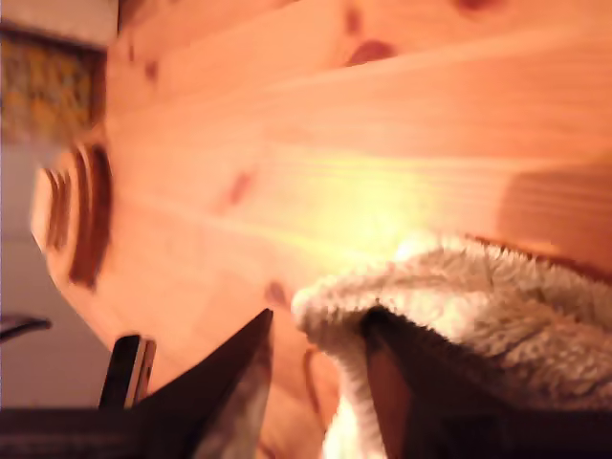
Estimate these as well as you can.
Query: Assess if the spot at pixel (115, 332) is at a larger distance from the camera than the spot at pixel (346, 52). Yes or no?
Result: Yes
Query: How far is it from the spot at pixel (277, 236) over to the spot at pixel (302, 159), in cm? Digits only.
Result: 5.1
Query: What distance separates the spot at pixel (536, 137) from the spot at pixel (140, 393), in cm? Digits only.
Result: 19.3
Query: Which is the closer of the two, the spot at pixel (247, 407) or the spot at pixel (277, 236)?
Result: spot at pixel (247, 407)
Query: Does the spot at pixel (140, 393) fall at a range of less than 8cm from the camera? Yes or no?
Result: No
Query: What depth does the camera see the spot at pixel (302, 159) at, in cm? Digits only.
Result: 25.6
